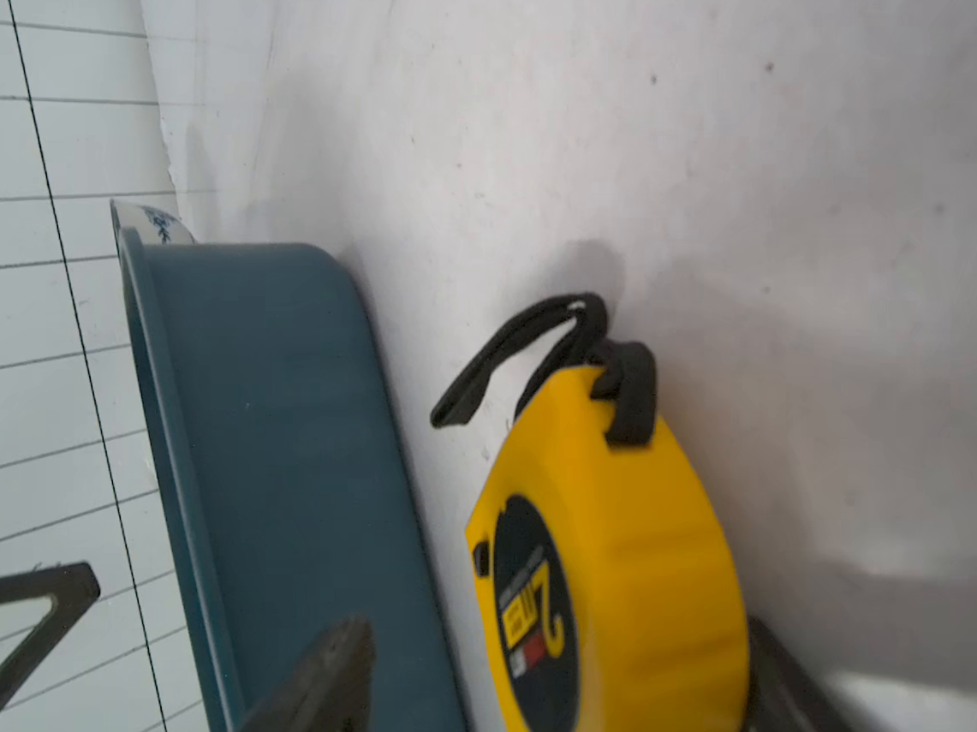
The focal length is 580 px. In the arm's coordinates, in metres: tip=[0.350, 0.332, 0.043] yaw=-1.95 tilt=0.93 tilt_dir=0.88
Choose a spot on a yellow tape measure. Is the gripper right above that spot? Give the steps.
Yellow tape measure: at (616, 580)
Spot straight below the gripper: (549, 650)
Error right in the picture ≈ 0.016 m
Error up in the picture ≈ 0.022 m
Picture right, in the arm's axes = (cos(yaw), sin(yaw)) = (cos(-1.95), sin(-1.95)) = (-0.370, -0.929)
Picture up, in the arm's axes = (-sin(yaw), cos(yaw)) = (0.929, -0.370)
Move = error right × picture right + error up × picture up = 0.016 × (-0.370, -0.929) + 0.022 × (0.929, -0.370) = (0.015, -0.023) m
Goal = tip + move = (0.350, 0.332) + (0.015, -0.023) = (0.365, 0.309) m
Length of the move = √(0.015² + (-0.023)²) = 0.027 m
Lined up (within 0.02 m)? 0.027 ≥ 0.02, so no
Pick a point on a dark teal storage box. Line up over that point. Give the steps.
Dark teal storage box: at (278, 431)
Spot straight below the gripper: (549, 650)
Error right in the picture ≈ -0.106 m
Error up in the picture ≈ 0.006 m
Picture right, in the arm's axes = (cos(yaw), sin(yaw)) = (cos(-1.95), sin(-1.95)) = (-0.370, -0.929)
Picture up, in the arm's axes = (-sin(yaw), cos(yaw)) = (0.929, -0.370)
Move = error right × picture right + error up × picture up = -0.106 × (-0.370, -0.929) + 0.006 × (0.929, -0.370) = (0.045, 0.096) m
Goal = tip + move = (0.350, 0.332) + (0.045, 0.096) = (0.395, 0.428) m
Length of the move = √(0.045² + 0.096²) = 0.106 m
Already lined up (within 0.02 m)? 0.106 ≥ 0.02, so no
